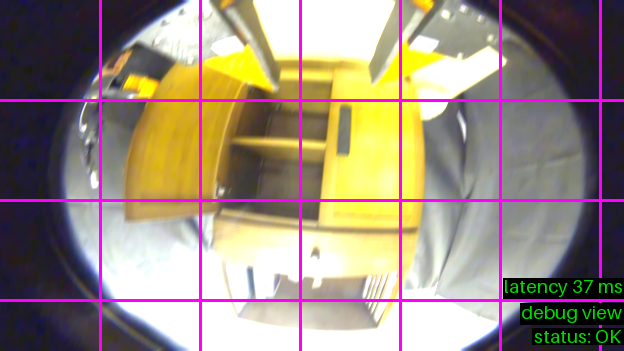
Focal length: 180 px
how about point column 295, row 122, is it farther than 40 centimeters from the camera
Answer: Yes
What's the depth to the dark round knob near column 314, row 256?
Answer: 38.8 centimeters
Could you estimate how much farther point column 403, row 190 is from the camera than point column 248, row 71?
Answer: 31.0 centimeters
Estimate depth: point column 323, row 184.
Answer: 42.6 centimeters
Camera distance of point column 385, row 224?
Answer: 40.9 centimeters
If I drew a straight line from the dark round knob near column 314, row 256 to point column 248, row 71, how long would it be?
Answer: 42.6 centimeters
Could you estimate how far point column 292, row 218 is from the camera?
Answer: 44.6 centimeters
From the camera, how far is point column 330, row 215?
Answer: 41.8 centimeters
